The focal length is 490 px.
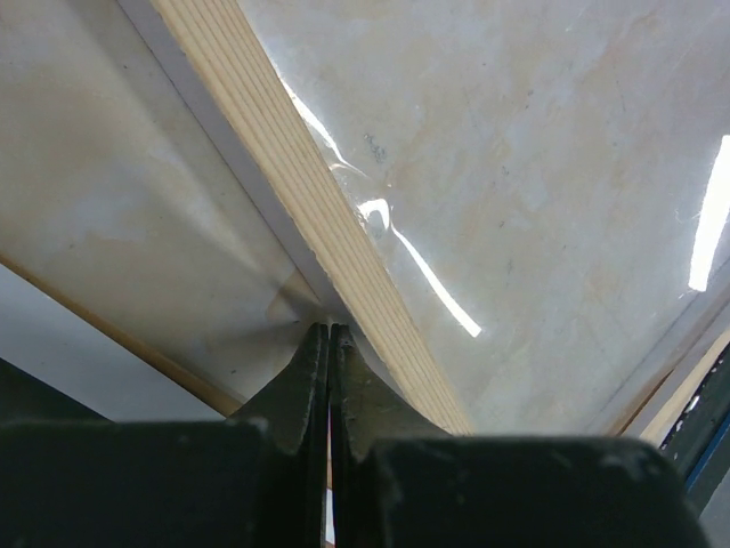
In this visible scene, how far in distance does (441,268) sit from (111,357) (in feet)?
0.357

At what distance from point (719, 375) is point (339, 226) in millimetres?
356

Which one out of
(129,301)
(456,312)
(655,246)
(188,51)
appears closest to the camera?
(188,51)

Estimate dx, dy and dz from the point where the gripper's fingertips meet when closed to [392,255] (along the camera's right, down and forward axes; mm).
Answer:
(20, -25, 11)

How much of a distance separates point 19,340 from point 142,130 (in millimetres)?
54

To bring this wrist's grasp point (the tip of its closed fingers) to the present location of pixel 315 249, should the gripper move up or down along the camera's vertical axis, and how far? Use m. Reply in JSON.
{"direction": "up", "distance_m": 0.025}

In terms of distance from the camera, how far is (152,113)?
0.108 metres

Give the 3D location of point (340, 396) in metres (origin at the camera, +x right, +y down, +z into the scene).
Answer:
(-0.005, 0.023, 0.091)

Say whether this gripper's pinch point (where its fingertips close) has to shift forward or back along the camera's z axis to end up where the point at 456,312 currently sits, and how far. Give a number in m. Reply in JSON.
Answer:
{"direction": "forward", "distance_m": 0.037}

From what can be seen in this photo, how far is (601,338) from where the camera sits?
0.252m

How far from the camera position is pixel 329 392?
0.322 ft

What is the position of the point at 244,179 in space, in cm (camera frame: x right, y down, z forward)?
(-3.1, -2.4, 12.3)

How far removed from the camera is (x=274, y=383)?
0.320 feet

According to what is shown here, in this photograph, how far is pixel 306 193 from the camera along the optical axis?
0.114 metres

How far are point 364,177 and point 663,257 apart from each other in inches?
7.67

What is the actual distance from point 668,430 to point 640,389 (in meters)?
0.078

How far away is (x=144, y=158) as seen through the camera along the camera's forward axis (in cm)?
10.9

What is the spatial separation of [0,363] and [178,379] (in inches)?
1.64

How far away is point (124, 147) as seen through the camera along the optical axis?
0.349ft

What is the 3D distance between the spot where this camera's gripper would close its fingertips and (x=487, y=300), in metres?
0.073

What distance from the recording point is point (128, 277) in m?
0.115

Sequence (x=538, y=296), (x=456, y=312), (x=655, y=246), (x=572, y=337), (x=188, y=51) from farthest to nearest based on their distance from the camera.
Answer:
1. (x=655, y=246)
2. (x=572, y=337)
3. (x=538, y=296)
4. (x=456, y=312)
5. (x=188, y=51)

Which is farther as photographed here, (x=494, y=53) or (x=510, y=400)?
(x=510, y=400)

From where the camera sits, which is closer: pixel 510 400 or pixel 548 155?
pixel 548 155

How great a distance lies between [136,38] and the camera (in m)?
0.102

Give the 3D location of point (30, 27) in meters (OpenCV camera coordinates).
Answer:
(-0.065, -0.048, 0.091)
